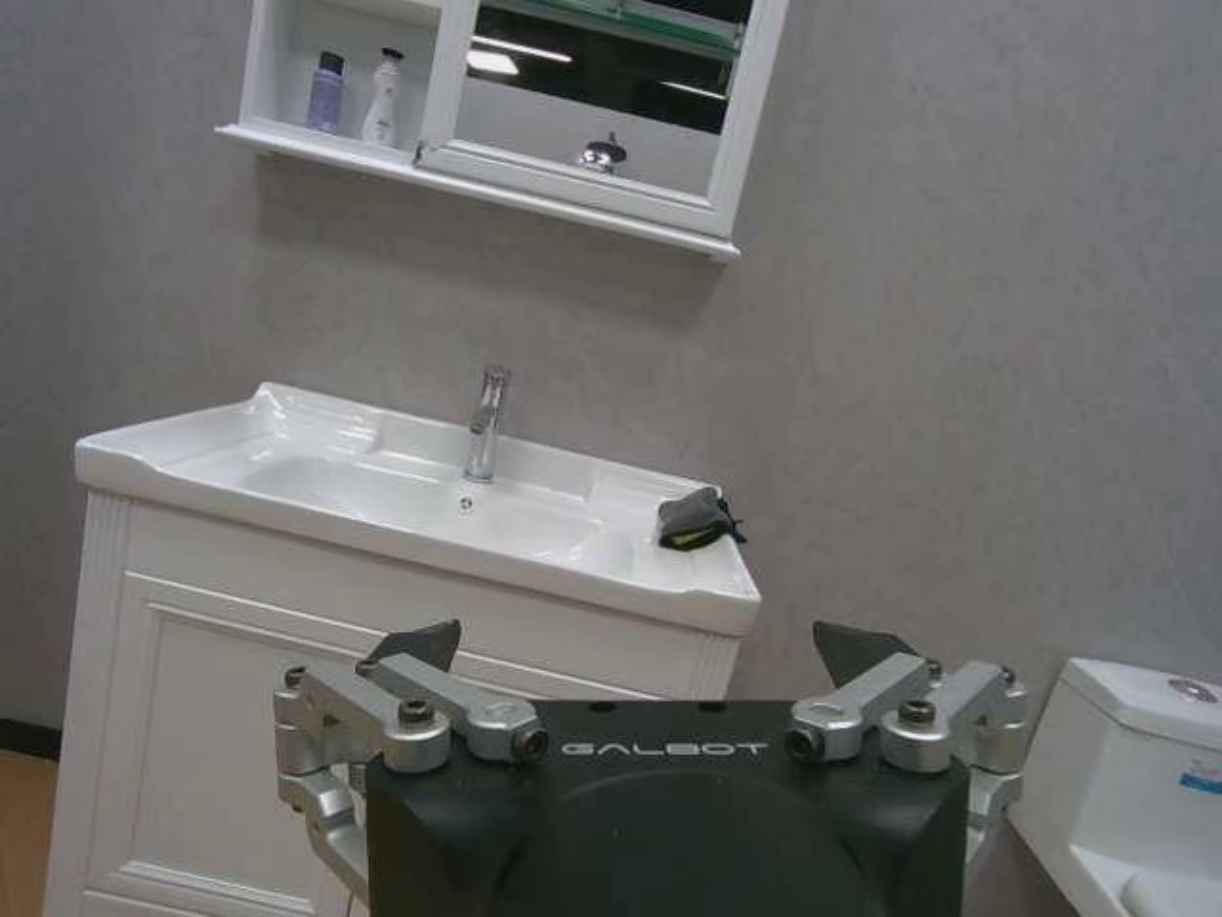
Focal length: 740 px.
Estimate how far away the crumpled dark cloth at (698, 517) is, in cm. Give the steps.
Physical size ≈ 11.1 cm
Edges: (657, 524), (731, 513)
Size in pixels = √((731 - 657)² + (524 - 513)²) = 75 px
Distance from the camera = focal length × physical size / size in pixels = 740 × 11.1 / 75 = 109.5 cm
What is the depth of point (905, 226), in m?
1.158
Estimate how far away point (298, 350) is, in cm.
124.9
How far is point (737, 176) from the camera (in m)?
1.057
